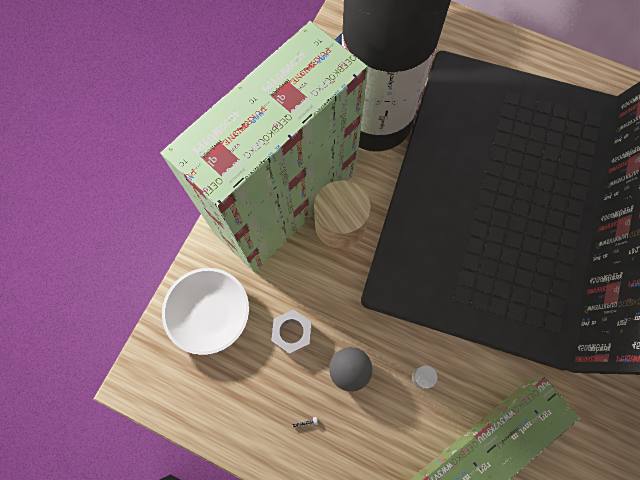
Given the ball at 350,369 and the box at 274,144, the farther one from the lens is the ball.
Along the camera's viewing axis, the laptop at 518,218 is 57.6 cm out.
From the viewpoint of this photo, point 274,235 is 53.5 cm away.
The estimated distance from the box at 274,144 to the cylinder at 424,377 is 27.6 cm.
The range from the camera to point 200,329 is 55.4 cm.
